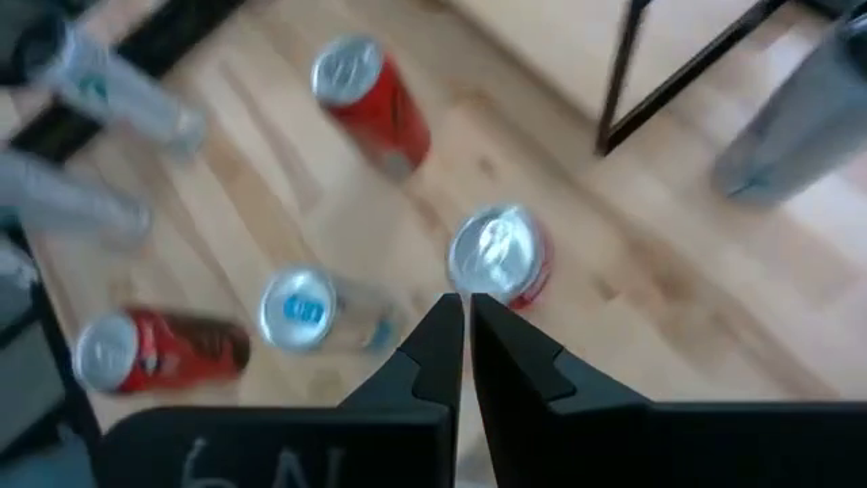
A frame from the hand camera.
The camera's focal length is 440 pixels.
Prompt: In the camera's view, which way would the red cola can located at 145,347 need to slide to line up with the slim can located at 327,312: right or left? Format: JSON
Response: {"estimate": "right"}

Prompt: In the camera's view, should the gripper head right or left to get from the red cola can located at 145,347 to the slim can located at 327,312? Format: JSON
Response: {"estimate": "right"}

